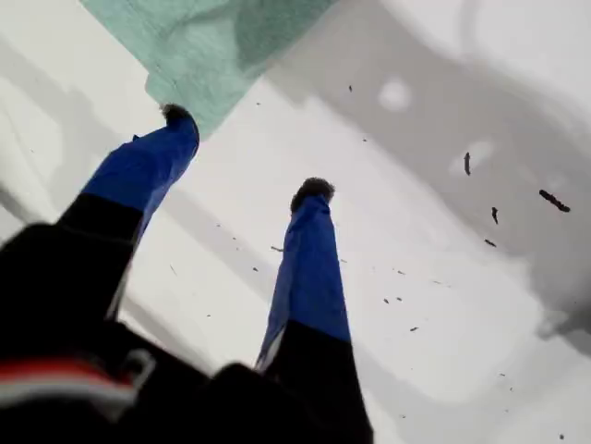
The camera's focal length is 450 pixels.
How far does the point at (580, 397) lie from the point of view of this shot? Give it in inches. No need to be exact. 10
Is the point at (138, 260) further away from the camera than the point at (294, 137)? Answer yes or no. Yes
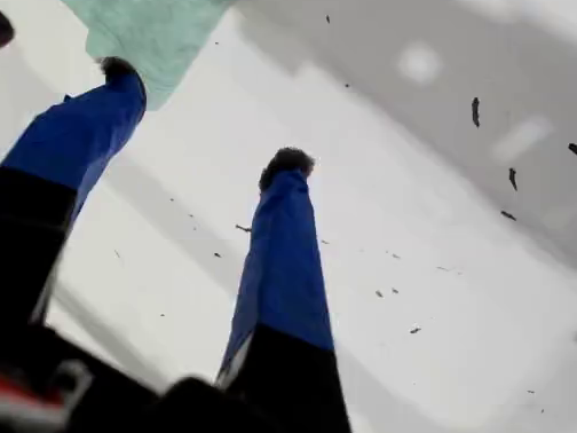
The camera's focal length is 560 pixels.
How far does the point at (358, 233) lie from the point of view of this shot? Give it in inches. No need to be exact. 10
